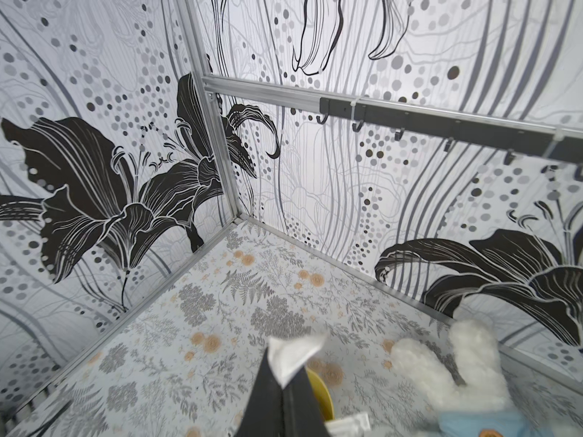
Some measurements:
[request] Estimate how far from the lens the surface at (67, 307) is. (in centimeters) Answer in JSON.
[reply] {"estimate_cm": 55.8}
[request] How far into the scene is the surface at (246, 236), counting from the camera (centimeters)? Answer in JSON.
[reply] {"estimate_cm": 81.3}
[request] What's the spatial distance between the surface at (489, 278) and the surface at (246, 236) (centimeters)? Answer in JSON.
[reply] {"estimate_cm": 62.9}
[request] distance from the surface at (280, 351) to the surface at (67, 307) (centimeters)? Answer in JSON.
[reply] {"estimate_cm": 72.4}
